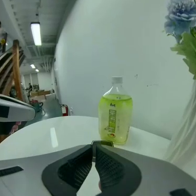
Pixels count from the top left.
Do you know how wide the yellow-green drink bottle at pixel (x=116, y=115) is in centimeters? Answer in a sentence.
The estimated width of the yellow-green drink bottle at pixel (x=116, y=115) is 9.6 cm.
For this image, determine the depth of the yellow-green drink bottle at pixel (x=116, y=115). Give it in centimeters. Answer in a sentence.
The range from the camera to the yellow-green drink bottle at pixel (x=116, y=115) is 20.4 cm.
